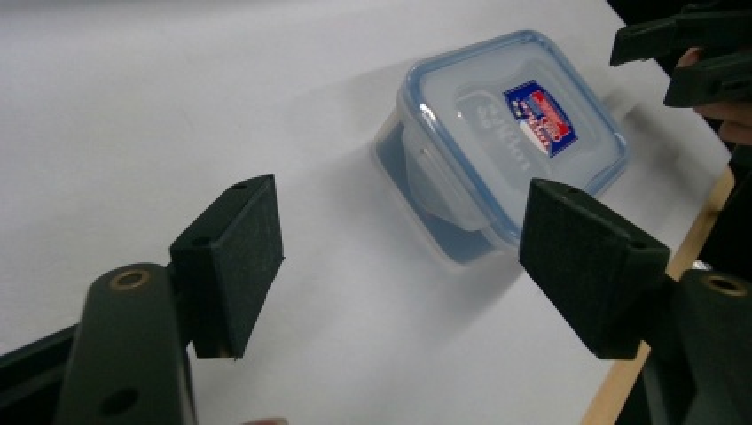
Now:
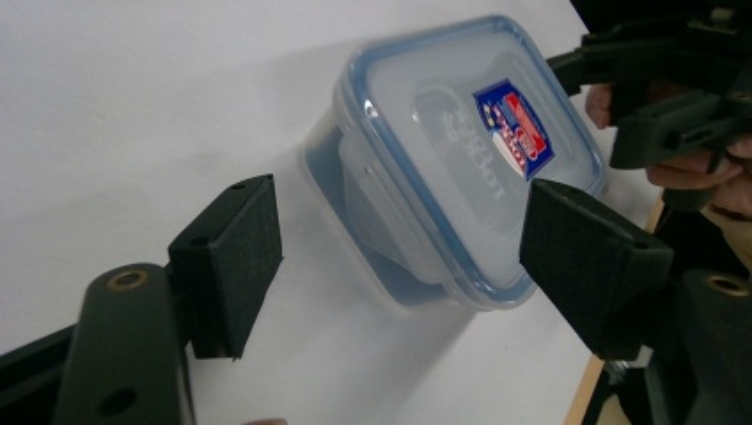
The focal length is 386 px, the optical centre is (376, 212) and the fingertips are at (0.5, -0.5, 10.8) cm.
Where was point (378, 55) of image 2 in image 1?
[429, 68]
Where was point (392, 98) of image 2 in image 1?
[440, 98]
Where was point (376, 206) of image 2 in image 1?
[430, 177]
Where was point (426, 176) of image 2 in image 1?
[466, 152]
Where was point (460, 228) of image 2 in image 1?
[494, 189]
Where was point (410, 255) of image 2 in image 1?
[456, 211]
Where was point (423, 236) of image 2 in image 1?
[465, 195]
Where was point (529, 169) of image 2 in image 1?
[553, 148]
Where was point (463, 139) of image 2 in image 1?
[495, 126]
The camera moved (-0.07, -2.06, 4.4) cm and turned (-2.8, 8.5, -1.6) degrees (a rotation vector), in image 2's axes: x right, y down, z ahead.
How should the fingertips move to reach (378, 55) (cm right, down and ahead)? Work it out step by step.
Match in image 1: (429, 68)
Lens distortion: small
With the camera's turn undone = (429, 68) rotated by (2.8, -8.5, 1.6) degrees = (376, 48)
Shift in y = 48 - 55 = -7 px, too small to triangulate
Depth ≈ 11.7 cm
Right of the camera = (x - centre x) · depth / focal length = (378 - 376) · 11.7 / 386 = 0.1 cm
Down from the camera = (y - centre y) · depth / focal length = (55 - 212) · 11.7 / 386 = -4.8 cm
From the fingertips = (right, down, depth) - fingertips = (0.1, -4.8, 11.7) - (0.5, -0.5, 10.8) = (-0.4, -4.3, 0.9) cm
If I closed now, would that point be between the fingertips? no
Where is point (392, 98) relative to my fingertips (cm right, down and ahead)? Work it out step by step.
Match in image 1: (440, 98)
Lens distortion: small
With the camera's turn undone = (440, 98) rotated by (2.8, -8.5, 1.6) degrees = (386, 80)
Shift in y = 80 - 98 = -18 px
Pixels from centre = 80 - 212 = -132 px
Depth = (focal length · move down - pixels from centre · move ahead) / shift = (386 · (-2.06) - (-132) · 4.4) / (-18) = (-795.16 - (-580.8)) / (-18) = -214.36 / (-18) = 11.9 cm
Right of the camera = (x - centre x) · depth / focal length = (392 - 376) · 11.9 / 386 = 0.5 cm
Down from the camera = (y - centre y) · depth / focal length = (98 - 212) · 11.9 / 386 = -3.5 cm
From the fingertips = (right, down, depth) - fingertips = (0.5, -3.5, 11.9) - (0.5, -0.5, 10.8) = (0.0, -3.0, 1.1) cm
If I closed now, would that point be between the fingertips? no
